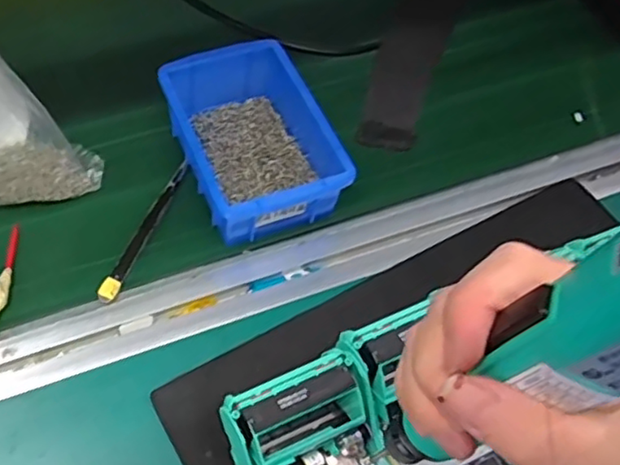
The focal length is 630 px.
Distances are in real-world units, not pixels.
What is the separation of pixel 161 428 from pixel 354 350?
0.127 meters

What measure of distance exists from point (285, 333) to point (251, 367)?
3.4 centimetres

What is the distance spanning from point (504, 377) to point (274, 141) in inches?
12.77

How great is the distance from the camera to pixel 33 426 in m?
0.353

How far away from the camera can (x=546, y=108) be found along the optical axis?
576 mm

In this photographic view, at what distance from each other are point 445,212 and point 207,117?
19.9 cm

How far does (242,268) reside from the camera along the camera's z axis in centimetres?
44.5

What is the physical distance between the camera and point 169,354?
395 mm

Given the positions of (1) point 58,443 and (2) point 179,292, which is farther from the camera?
(2) point 179,292

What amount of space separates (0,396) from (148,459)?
10.3 centimetres

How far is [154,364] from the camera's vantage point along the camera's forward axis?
38.8 cm

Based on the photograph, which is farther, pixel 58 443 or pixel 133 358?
pixel 133 358

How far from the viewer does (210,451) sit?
0.359 m

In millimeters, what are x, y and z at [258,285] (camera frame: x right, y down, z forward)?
(-39, 39, 444)

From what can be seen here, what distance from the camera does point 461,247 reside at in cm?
44.2

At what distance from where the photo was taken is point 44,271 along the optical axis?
42.0cm

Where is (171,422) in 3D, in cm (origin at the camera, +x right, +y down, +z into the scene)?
(-8.5, 11.6, 36.6)

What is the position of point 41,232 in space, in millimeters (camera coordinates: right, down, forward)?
(-196, 0, 430)

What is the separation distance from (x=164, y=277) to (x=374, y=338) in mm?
161

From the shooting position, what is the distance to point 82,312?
39.9 centimetres
